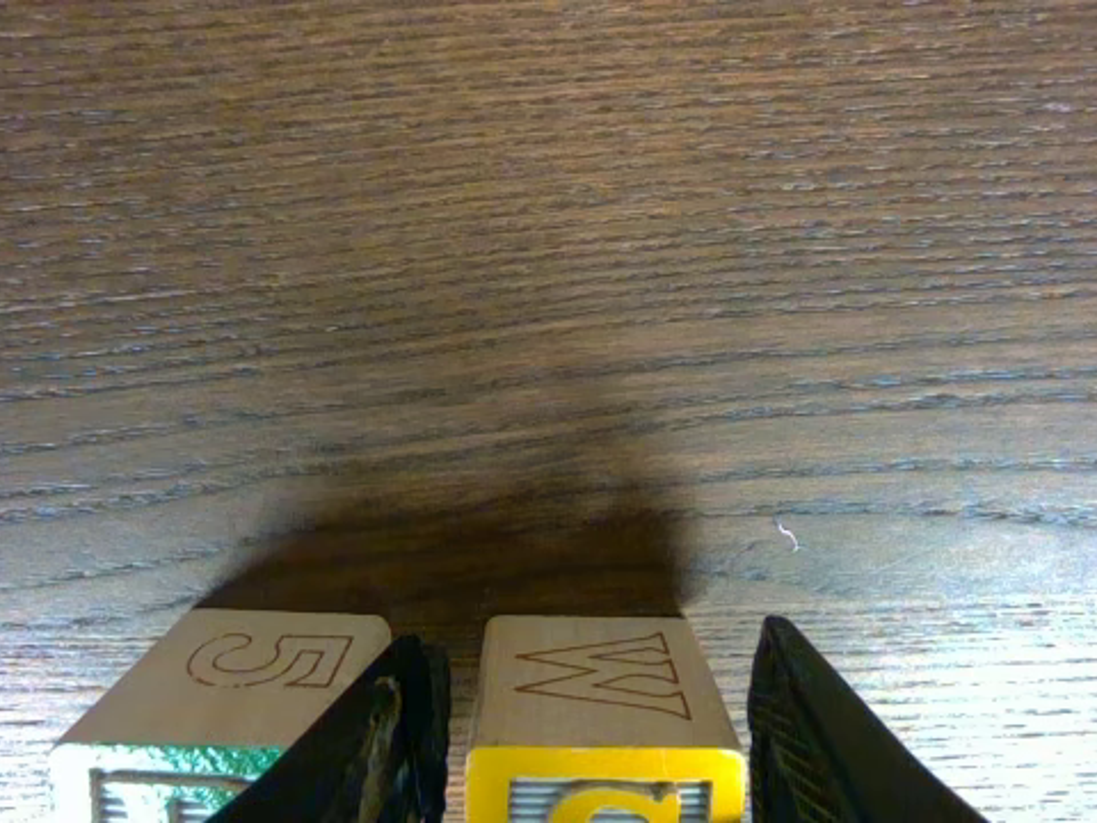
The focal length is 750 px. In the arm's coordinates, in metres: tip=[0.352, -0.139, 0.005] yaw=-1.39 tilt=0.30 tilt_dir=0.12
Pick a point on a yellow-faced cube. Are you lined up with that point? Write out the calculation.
Yellow-faced cube: at (604, 734)
Going straight down, the gripper lands at: (565, 675)
Gap right in the picture ≈ 0.004 m
Gap up in the picture ≈ 0.001 m
Picture right, in the arm's axes = (cos(yaw), sin(yaw)) = (cos(-1.39), sin(-1.39)) = (0.180, -0.984)
Picture up, in the arm's axes = (-sin(yaw), cos(yaw)) = (0.984, 0.180)
Move = gap right * picture right + gap up * picture up = 0.004 * (0.180, -0.984) + 0.001 * (0.984, 0.180) = (0.002, -0.004) m
Target = tip + move = (0.352, -0.139) + (0.002, -0.004) = (0.354, -0.143) m
Distance to move = sqrt(0.002^2 + (-0.004)^2) = 0.004 m
Lined up (within 0.02 m)? 0.004 < 0.02, so yes
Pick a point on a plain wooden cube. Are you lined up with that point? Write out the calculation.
Plain wooden cube: at (243, 673)
Going straight down, the gripper lands at: (565, 675)
Gap right in the picture ≈ -0.040 m
Gap up in the picture ≈ 0.001 m
Picture right, in the arm's axes = (cos(yaw), sin(yaw)) = (cos(-1.39), sin(-1.39)) = (0.180, -0.984)
Picture up, in the arm's axes = (-sin(yaw), cos(yaw)) = (0.984, 0.180)
Move = gap right * picture right + gap up * picture up = -0.040 * (0.180, -0.984) + 0.001 * (0.984, 0.180) = (-0.006, 0.040) m
Target = tip + move = (0.352, -0.139) + (-0.006, 0.040) = (0.346, -0.099) m
Distance to move = sqrt((-0.006)^2 + 0.040^2) = 0.040 m
Lined up (within 0.02 m)? 0.040 >= 0.02, so no
